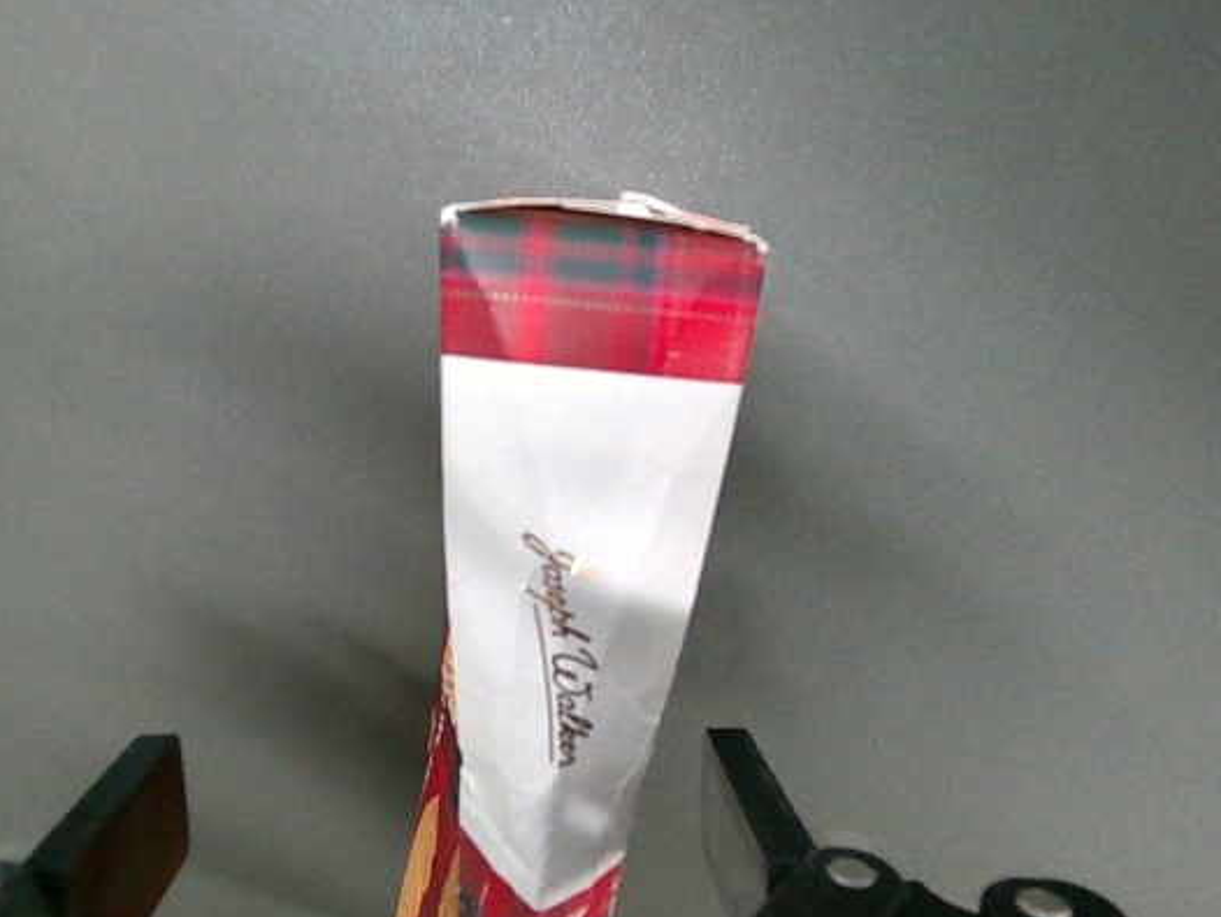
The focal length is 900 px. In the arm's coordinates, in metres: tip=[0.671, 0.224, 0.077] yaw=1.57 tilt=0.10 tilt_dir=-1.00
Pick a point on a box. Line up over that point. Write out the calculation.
Box: at (579, 583)
Going straight down, the gripper lands at: (440, 727)
Error right in the image ≈ 0.025 m
Error up in the image ≈ 0.043 m
Image right, in the arm's axes = (cos(yaw), sin(yaw)) = (cos(1.57), sin(1.57)) = (0.001, 1.000)
Image up, in the arm's axes = (-sin(yaw), cos(yaw)) = (-1.000, 0.001)
Move = error right × image right + error up × image up = 0.025 × (0.001, 1.000) + 0.043 × (-1.000, 0.001) = (-0.043, 0.025) m
Target = tip + move = (0.671, 0.224) + (-0.043, 0.025) = (0.628, 0.249) m
Length of the move = √((-0.043)² + 0.025²) = 0.050 m
Lined up already (within 0.02 m)? 0.050 ≥ 0.02, so no
